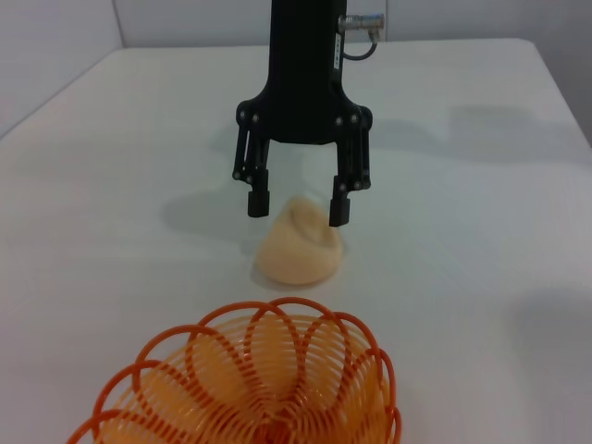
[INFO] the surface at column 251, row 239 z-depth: 16.9 inches.
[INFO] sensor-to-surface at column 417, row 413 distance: 11.6 inches.
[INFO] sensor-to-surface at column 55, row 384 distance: 12.9 inches.
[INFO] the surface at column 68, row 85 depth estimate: 28.3 inches.
